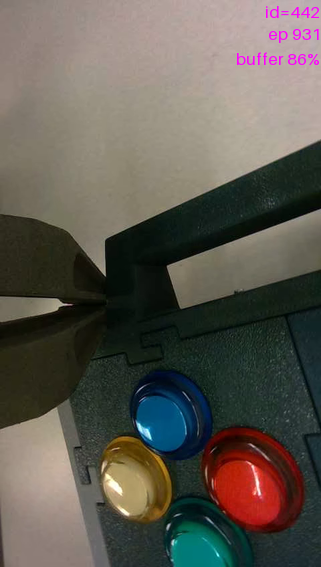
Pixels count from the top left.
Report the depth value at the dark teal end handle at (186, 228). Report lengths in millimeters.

about 99 mm

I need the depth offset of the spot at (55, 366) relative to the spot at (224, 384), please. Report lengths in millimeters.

about -24 mm

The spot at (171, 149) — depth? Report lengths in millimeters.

about 204 mm

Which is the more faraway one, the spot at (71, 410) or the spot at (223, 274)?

the spot at (223, 274)

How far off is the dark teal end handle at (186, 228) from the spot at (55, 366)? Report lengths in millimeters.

about 59 mm

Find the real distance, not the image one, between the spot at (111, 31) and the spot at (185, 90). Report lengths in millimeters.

about 88 mm

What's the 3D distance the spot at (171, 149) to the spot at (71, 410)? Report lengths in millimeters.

about 176 mm

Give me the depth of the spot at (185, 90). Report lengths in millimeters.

about 198 mm

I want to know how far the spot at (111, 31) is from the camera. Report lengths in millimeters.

about 224 mm

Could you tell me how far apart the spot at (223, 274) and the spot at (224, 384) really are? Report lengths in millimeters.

about 99 mm

